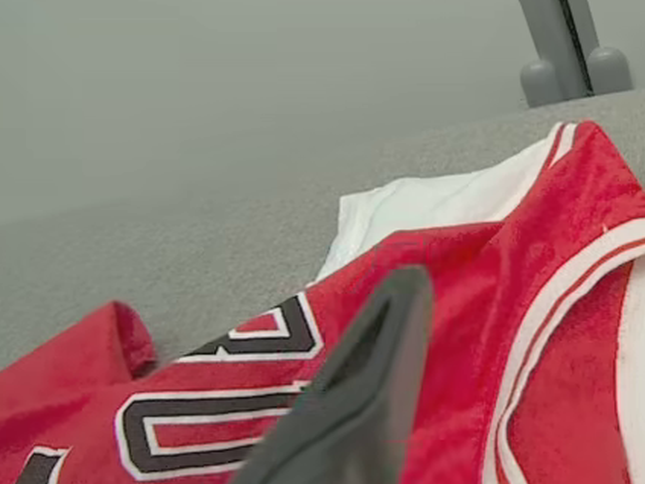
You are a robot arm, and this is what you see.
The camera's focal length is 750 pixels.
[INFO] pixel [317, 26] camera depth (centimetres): 76.5
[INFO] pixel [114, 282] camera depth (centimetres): 44.6
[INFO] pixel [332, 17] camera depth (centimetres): 75.2
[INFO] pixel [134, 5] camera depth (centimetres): 82.1
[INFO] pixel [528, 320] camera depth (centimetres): 24.4
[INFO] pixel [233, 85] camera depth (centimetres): 85.1
